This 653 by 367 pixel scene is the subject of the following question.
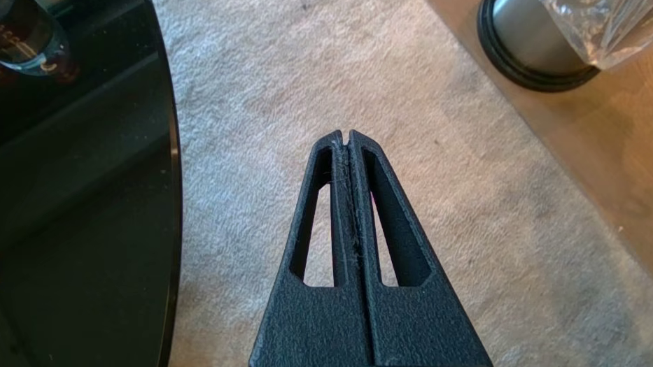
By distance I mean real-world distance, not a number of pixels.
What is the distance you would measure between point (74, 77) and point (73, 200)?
0.074 metres

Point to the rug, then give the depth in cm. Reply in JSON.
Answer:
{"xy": [292, 53], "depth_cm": 75.7}

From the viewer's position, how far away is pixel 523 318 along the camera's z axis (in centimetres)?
70.6

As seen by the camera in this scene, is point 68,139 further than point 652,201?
No

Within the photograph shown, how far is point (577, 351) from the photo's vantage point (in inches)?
27.67

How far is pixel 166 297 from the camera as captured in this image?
24.6cm

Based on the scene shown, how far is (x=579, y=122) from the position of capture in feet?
2.537

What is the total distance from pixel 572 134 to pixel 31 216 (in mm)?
776

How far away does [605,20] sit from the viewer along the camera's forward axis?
510 mm

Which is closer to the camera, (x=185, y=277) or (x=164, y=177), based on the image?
(x=164, y=177)

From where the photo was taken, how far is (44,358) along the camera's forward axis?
233mm

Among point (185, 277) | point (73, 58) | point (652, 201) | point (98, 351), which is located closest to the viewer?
point (98, 351)

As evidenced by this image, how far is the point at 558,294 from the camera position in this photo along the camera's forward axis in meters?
0.716

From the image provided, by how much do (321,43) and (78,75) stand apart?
546mm

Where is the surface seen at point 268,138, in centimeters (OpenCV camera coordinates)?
(-9.4, -7.2, 72.7)

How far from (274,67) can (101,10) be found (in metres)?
0.488

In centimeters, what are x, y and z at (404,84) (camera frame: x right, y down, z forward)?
(12.8, -16.4, 76.2)

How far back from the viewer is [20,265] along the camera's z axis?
241mm
